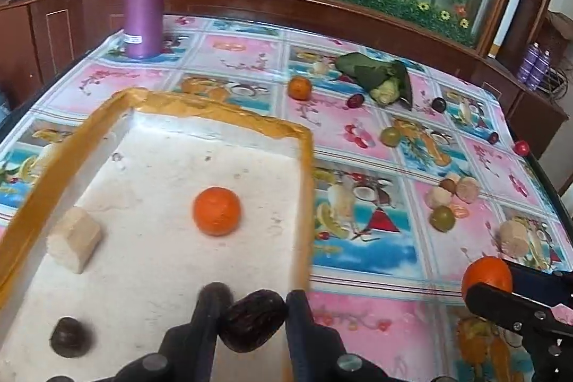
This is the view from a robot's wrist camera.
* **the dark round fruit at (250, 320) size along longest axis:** 2.7 cm.
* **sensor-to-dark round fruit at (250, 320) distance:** 10.9 cm.
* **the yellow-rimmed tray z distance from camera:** 27.6 cm.
